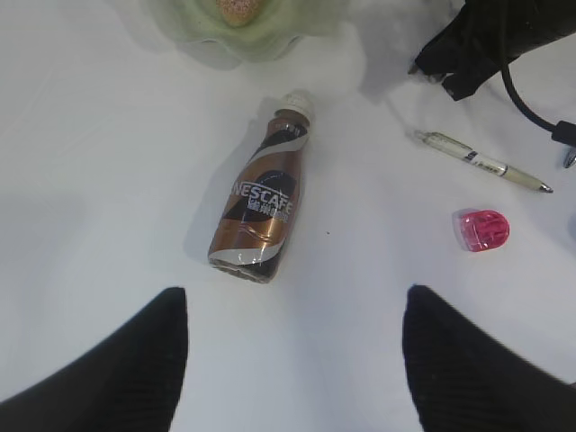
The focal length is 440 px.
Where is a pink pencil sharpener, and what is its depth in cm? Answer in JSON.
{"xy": [483, 229], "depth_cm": 41.8}
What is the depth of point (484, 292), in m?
0.42
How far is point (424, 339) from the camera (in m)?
0.10
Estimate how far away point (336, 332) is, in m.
0.40
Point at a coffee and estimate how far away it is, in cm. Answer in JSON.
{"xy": [262, 202], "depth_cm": 34.9}
